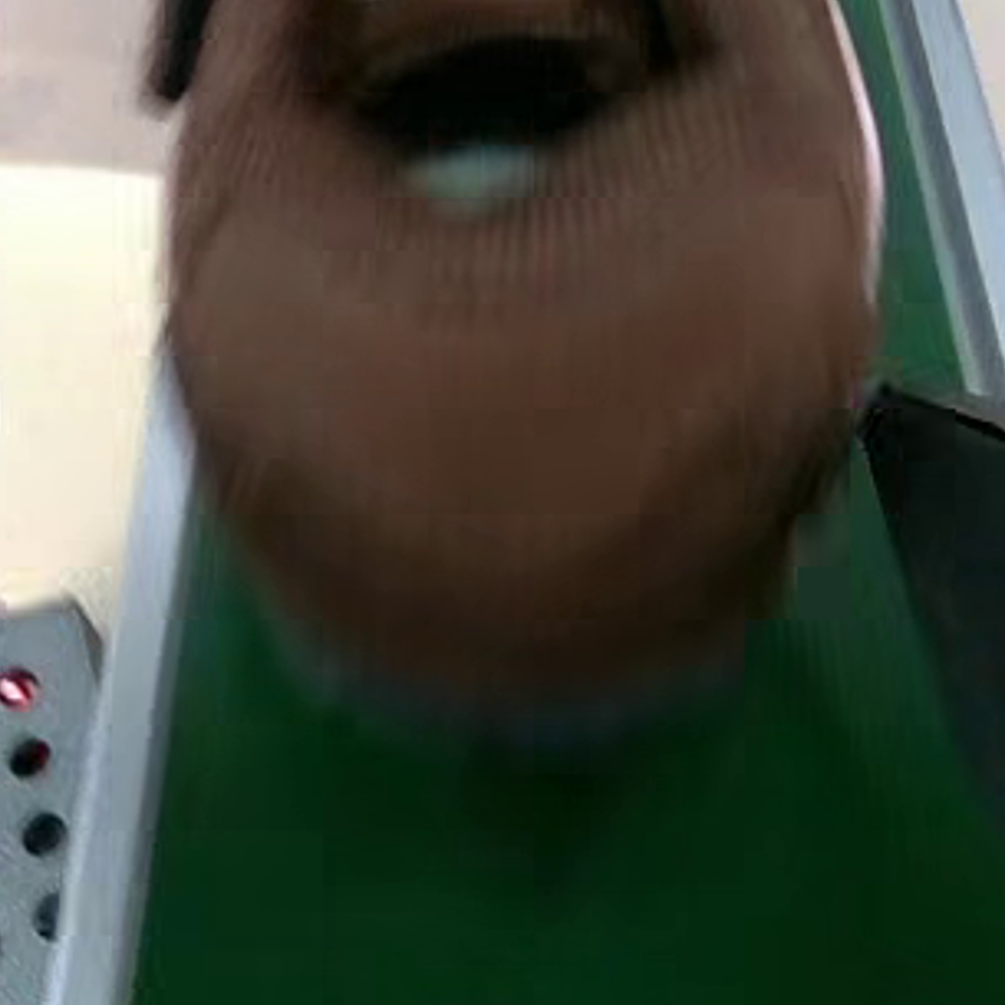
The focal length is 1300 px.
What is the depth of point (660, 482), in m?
0.085
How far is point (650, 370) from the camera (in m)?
0.084
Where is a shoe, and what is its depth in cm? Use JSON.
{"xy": [525, 189], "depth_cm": 9.4}
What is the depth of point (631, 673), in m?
0.092
